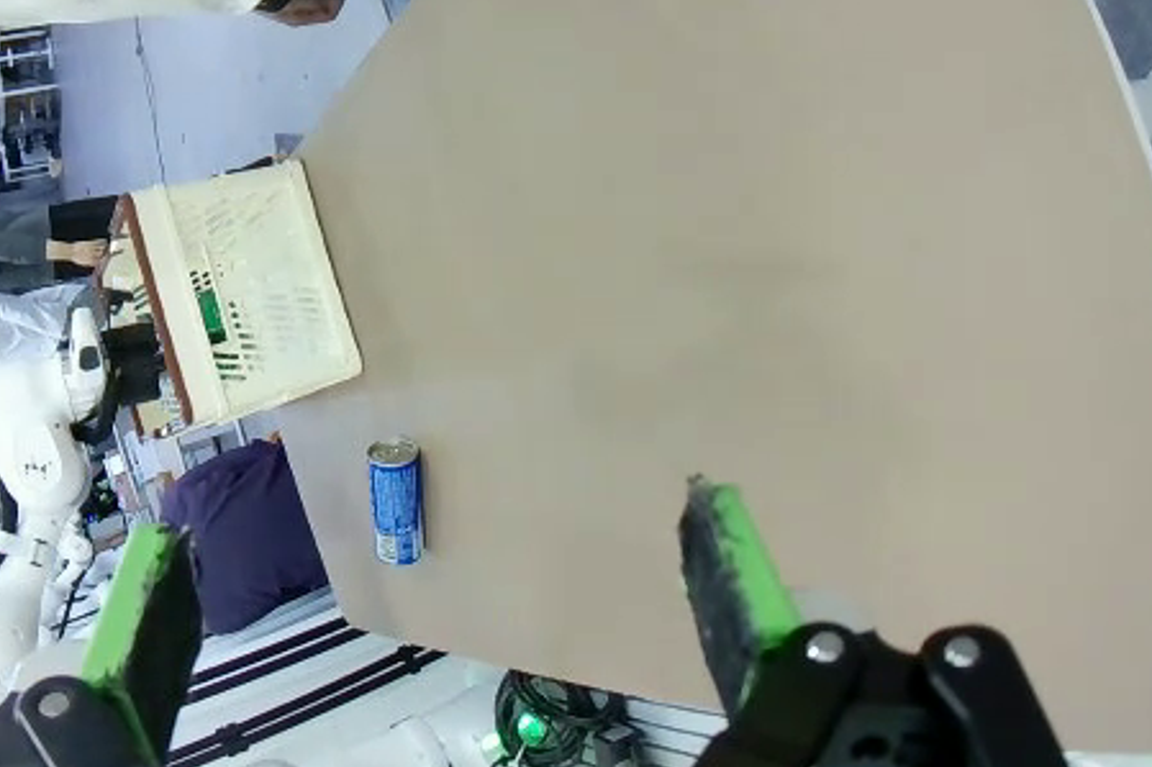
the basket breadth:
193 millimetres
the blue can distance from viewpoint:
905 millimetres
